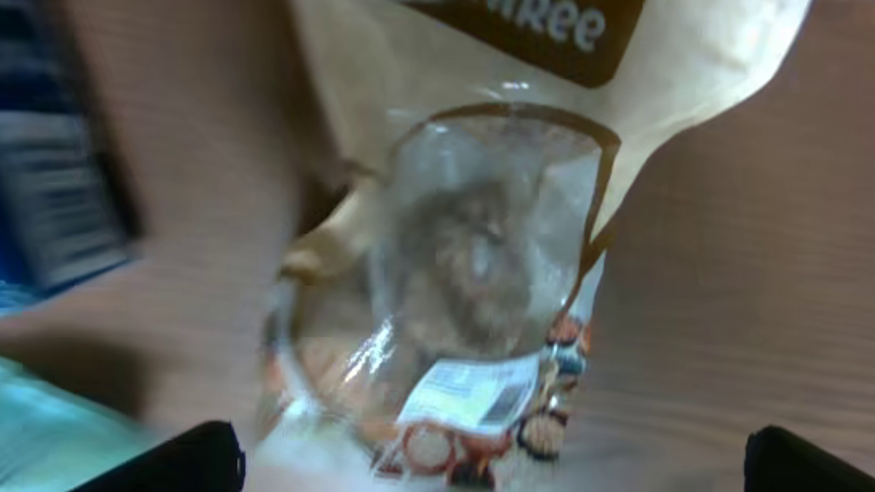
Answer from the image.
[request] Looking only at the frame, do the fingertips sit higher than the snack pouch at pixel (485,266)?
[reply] No.
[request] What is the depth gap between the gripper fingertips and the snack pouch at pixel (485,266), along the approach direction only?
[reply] Around 8 cm.
